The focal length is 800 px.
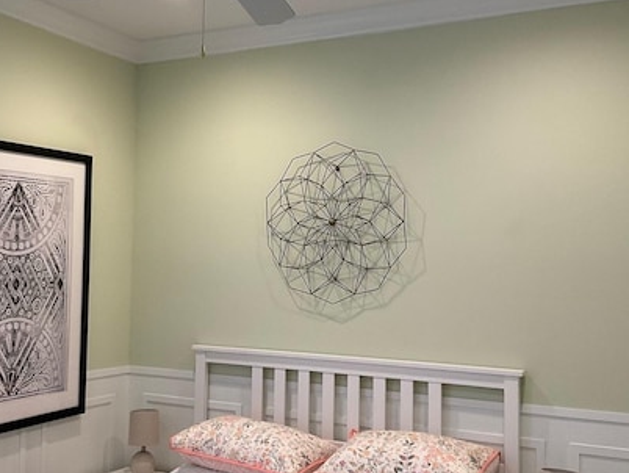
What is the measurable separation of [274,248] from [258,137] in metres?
0.55

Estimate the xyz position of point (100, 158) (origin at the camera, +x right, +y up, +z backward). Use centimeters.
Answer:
(-108, 39, -398)

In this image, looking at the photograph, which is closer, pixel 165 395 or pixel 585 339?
pixel 585 339

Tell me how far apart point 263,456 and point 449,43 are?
1.92m

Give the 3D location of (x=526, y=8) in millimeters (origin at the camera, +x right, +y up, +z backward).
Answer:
(874, 942, -3365)

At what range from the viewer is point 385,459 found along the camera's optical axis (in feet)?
10.1

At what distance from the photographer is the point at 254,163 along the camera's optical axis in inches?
154

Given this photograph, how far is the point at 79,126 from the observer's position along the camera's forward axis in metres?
3.83

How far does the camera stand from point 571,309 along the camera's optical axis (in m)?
3.27

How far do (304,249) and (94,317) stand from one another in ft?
3.64

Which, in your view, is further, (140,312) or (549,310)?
(140,312)

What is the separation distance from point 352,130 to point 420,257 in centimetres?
66

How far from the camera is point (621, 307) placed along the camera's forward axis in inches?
126

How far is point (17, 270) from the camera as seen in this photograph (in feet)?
11.3

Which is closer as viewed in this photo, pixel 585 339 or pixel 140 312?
pixel 585 339

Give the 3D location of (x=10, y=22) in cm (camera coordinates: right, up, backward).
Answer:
(-134, 94, -344)

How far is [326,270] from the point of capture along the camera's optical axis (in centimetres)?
373

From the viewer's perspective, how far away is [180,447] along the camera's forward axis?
11.3ft

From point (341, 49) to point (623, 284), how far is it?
1.59 meters

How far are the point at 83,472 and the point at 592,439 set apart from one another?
2.32 metres

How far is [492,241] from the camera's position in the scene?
11.2 feet
